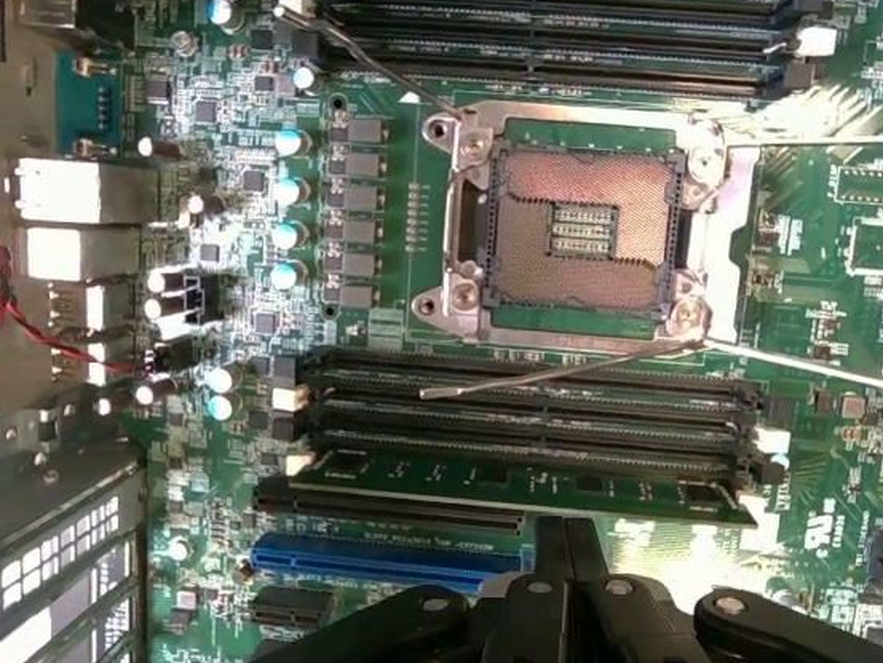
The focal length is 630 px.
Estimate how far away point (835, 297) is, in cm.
19.8
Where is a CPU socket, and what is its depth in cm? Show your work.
Location: (604, 230)
Opposite edges: (446, 219), (730, 237)
Apparent size = √((730 − 446)² + (237 − 219)²) = 285 px
True size ≈ 8.6 cm
Depth = focal length × true size ÷ apparent size = 630 × 8.6 ÷ 285 = 19.0 cm
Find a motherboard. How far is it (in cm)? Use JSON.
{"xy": [704, 162], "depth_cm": 19.1}
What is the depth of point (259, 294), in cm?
20.8
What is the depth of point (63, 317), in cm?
19.5
